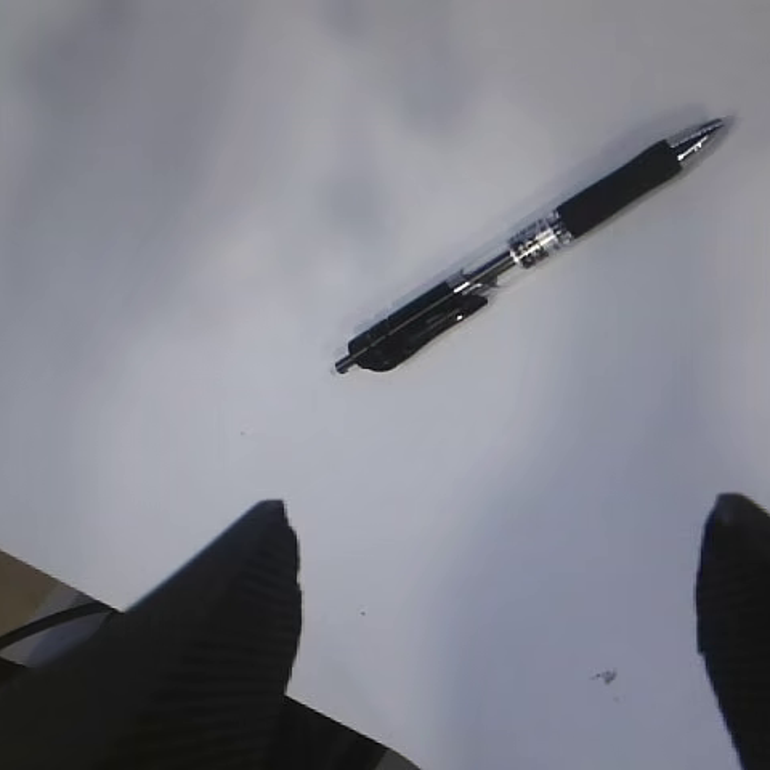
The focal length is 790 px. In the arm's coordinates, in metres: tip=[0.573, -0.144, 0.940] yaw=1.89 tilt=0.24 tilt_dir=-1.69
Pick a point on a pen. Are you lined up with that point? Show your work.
Pen: at (380, 348)
Where the gripper would land: (580, 293)
Offset right in the picture ≈ -0.065 m
Offset up in the picture ≈ -0.019 m
Picture right, in the arm's axes = (cos(yaw), sin(yaw)) = (cos(1.89), sin(1.89)) = (-0.314, 0.949)
Picture up, in the arm's axes = (-sin(yaw), cos(yaw)) = (-0.949, -0.314)
Move = offset right × picture right + offset up × picture up = -0.065 × (-0.314, 0.949) + (-0.019) × (-0.949, -0.314) = (0.038, -0.056) m
New position = tip + move = (0.573, -0.144) + (0.038, -0.056) = (0.611, -0.200) m
Length of the move = √(0.038² + (-0.056)²) = 0.068 m
Lined up (within 0.02 m)? 0.068 ≥ 0.02, so no
